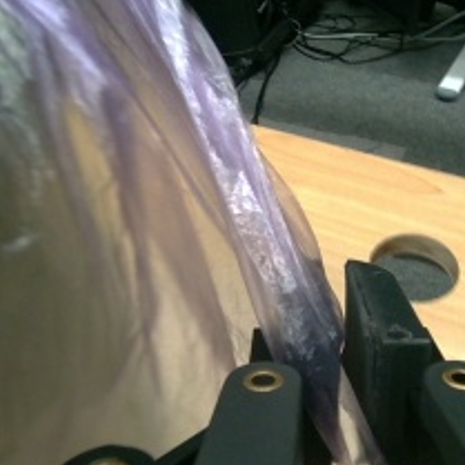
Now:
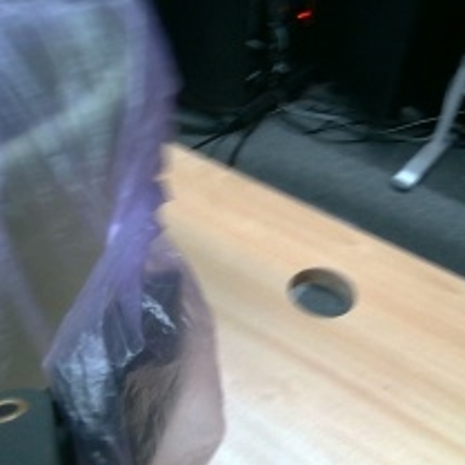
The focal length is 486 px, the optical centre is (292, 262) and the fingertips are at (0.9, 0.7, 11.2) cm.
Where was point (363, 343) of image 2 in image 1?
out of view
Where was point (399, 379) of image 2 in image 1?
out of view
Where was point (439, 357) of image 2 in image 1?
out of view
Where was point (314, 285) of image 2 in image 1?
[399, 255]
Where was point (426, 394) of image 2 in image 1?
out of view
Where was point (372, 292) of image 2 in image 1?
out of view
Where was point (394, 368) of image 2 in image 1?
out of view
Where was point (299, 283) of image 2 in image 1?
[379, 256]
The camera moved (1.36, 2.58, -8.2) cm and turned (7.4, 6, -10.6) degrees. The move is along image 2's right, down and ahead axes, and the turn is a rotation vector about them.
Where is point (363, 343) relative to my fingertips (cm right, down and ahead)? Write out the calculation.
In image 1: out of view, so can't triangulate
Depth by eye ≈ 33.0 cm
Right of the camera = (x - centre x) × depth / focal length = (363 - 292) × 33.0 / 486 = 4.8 cm
Down from the camera = (y - centre y) × depth / focal length = (343 - 262) × 33.0 / 486 = 5.5 cm
From the fingertips = (right, down, depth) - fingertips = (4.8, 5.5, 33.0) - (0.9, 0.7, 11.2) = (3.9, 4.8, 21.8) cm
Would closing now pinch that exact spot? no
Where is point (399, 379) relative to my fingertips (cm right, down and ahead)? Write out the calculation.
In image 1: out of view, so can't triangulate
Depth by eye ≈ 31.2 cm
Right of the camera = (x - centre x) × depth / focal length = (399 - 292) × 31.2 / 486 = 6.9 cm
Down from the camera = (y - centre y) × depth / focal length = (379 - 262) × 31.2 / 486 = 7.5 cm
From the fingertips = (right, down, depth) - fingertips = (6.9, 7.5, 31.2) - (0.9, 0.7, 11.2) = (6.0, 6.8, 20.0) cm
Would closing now pinch that exact spot? no
